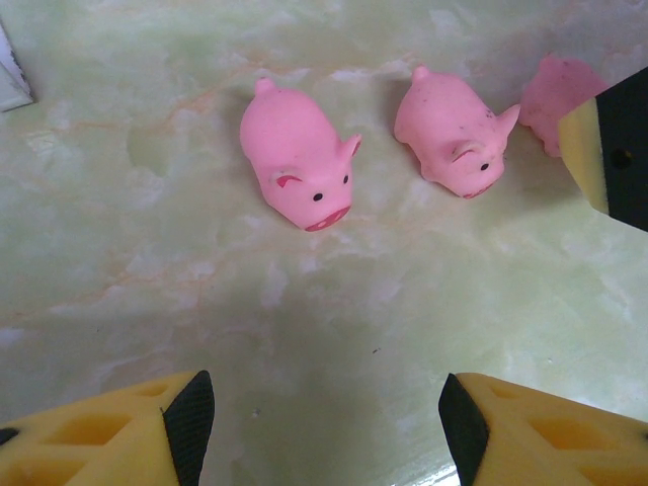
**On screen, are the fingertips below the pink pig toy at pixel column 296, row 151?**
yes

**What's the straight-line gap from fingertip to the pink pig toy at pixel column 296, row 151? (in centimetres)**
6.4

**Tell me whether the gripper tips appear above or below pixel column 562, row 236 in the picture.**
below

